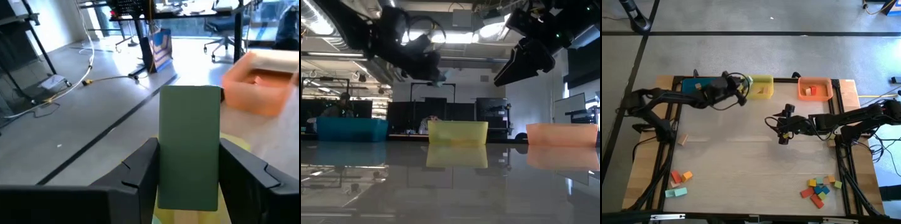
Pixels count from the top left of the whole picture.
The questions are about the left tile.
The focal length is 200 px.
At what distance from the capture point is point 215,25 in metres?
2.559

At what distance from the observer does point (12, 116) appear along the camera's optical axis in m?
2.515

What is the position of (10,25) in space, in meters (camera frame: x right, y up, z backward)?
(-1.625, 1.017, -2.458)

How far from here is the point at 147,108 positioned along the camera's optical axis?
2.106 m

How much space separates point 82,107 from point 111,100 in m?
0.358

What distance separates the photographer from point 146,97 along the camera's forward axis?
7.565 ft

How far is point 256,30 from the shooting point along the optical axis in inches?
114.40

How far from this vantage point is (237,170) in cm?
7.3

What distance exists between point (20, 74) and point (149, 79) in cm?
188.1

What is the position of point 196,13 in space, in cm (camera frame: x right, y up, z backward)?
(41.2, 87.5, -176.2)

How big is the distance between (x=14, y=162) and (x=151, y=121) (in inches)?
49.43

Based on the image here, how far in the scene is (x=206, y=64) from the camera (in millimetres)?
2688

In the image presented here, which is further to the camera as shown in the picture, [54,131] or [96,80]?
[96,80]

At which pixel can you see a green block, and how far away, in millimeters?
(189, 149), 93 millimeters

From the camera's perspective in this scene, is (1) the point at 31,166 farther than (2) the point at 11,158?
No

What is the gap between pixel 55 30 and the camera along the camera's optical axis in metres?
4.258

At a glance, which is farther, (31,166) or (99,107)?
(99,107)

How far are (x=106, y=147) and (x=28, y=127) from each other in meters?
1.125
